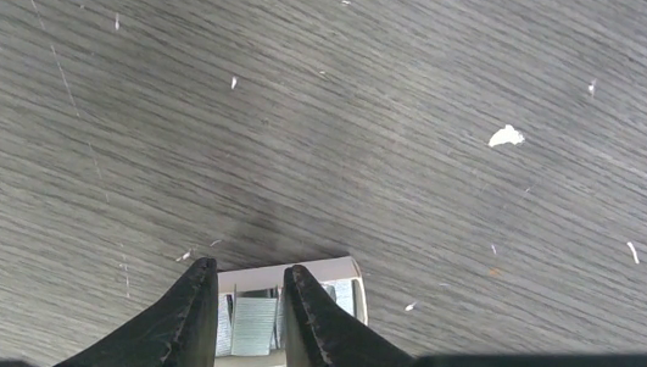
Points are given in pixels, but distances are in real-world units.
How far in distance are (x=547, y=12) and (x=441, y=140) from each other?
4.4 cm

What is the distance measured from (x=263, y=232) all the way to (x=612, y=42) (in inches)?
4.49

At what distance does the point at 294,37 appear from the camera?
0.146 metres

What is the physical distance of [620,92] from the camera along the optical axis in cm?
16.7

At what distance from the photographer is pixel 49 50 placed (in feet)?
0.444

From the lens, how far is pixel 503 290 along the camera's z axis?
0.184 m

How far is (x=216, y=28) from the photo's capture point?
0.464ft

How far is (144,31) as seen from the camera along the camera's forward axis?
13.8 cm

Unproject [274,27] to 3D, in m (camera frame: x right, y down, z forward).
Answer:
(-0.014, -0.042, 0.144)

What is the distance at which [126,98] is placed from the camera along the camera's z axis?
0.469 ft

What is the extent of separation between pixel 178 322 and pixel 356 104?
3.38 inches

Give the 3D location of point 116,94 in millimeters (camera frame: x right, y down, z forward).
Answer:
(-58, -25, 142)

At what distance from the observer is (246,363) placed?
17.0 centimetres

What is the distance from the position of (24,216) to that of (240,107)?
7.3 cm

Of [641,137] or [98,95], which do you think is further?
[641,137]

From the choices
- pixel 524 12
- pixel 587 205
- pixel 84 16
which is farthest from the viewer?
pixel 587 205

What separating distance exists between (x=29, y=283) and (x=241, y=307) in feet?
0.223

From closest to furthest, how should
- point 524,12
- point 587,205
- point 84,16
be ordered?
1. point 84,16
2. point 524,12
3. point 587,205

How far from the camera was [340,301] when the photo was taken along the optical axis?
16.5 cm

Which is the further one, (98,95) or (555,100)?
(555,100)

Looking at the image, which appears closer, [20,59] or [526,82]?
[20,59]

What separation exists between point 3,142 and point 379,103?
0.355 feet

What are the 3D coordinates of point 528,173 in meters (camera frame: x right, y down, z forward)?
(0.062, -0.003, 0.171)
